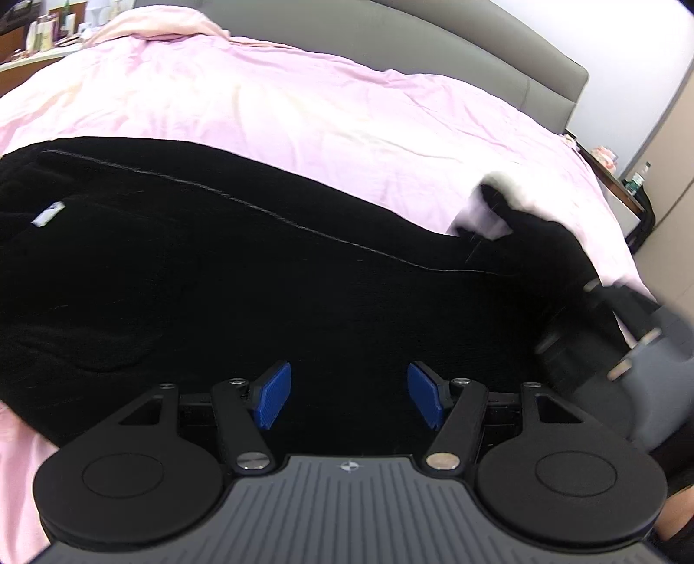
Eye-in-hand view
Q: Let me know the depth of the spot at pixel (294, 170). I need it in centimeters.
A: 39.7 centimeters
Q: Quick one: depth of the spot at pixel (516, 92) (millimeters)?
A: 1014 millimeters
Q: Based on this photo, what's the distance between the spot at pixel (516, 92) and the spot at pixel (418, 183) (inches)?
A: 39.7 inches
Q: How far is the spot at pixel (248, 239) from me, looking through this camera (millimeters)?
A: 248 millimeters
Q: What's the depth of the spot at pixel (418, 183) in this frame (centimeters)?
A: 48.9 centimeters
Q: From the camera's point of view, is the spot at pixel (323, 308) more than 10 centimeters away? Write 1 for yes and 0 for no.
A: 1
